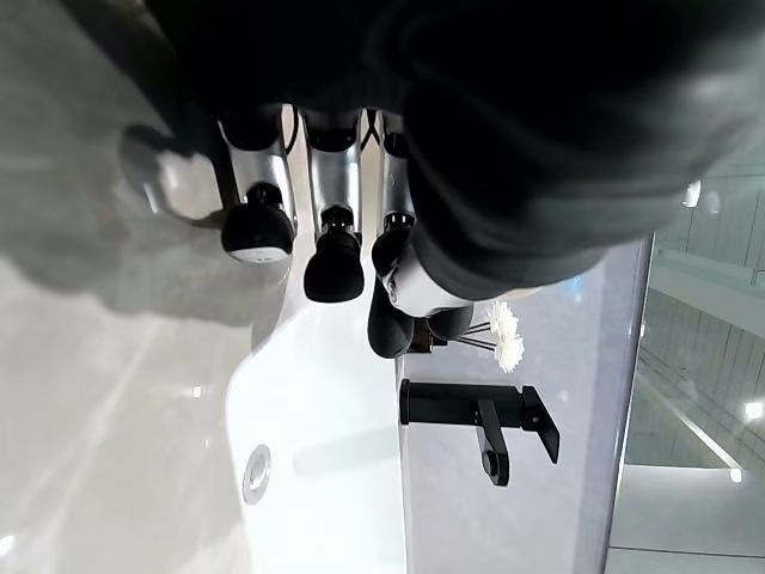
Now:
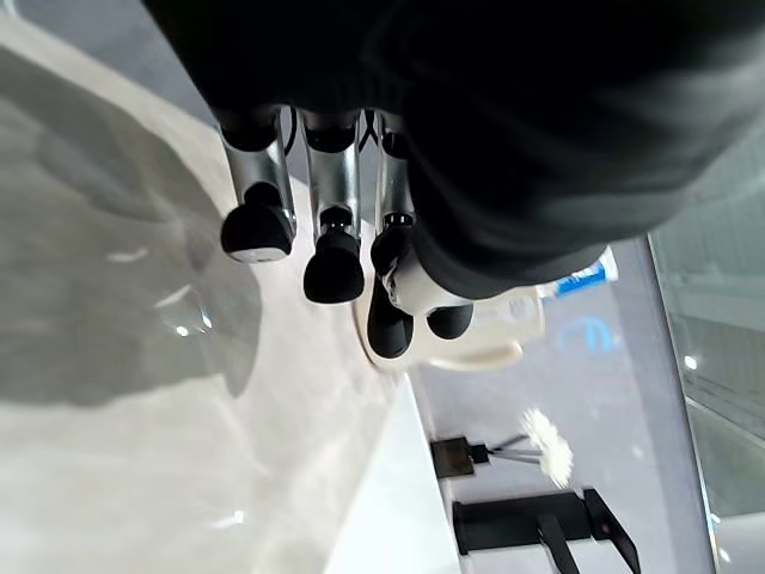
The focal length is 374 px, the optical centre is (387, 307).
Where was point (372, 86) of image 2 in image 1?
on the gripper
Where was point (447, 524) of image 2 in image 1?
[396, 389]
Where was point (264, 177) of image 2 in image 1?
on the gripper
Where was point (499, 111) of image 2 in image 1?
on the gripper
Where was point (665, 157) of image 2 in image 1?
on the gripper
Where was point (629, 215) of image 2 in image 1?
on the gripper
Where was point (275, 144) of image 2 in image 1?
on the gripper
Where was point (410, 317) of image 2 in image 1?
on the gripper
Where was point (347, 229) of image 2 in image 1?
on the gripper
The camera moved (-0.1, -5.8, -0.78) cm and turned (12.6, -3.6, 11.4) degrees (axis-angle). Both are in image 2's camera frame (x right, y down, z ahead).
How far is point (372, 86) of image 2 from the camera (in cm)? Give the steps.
In image 1: it moves with the camera, so can't triangulate
Depth by eye ≈ 6.5 cm
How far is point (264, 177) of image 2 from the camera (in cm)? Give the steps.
In image 1: it moves with the camera, so can't triangulate
Depth by eye ≈ 13.5 cm
